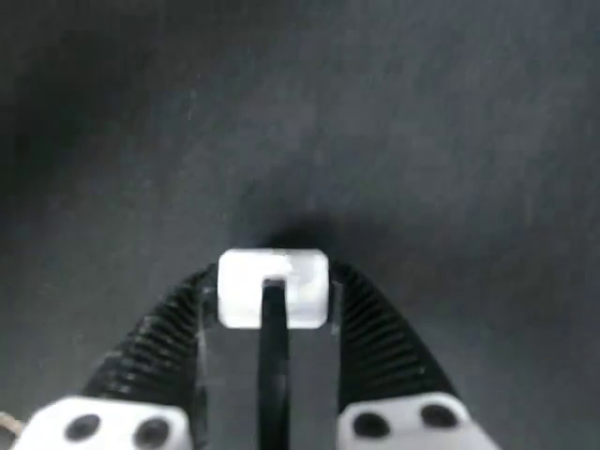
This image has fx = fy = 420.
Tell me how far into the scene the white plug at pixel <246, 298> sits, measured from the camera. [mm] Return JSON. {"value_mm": 114}
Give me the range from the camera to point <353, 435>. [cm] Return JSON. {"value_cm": 7.3}
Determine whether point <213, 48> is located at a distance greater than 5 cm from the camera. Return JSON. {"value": true}
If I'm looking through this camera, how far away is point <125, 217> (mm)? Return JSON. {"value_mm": 143}
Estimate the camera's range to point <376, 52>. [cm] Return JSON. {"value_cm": 11.1}
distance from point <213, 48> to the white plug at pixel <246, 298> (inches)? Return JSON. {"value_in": 2.6}
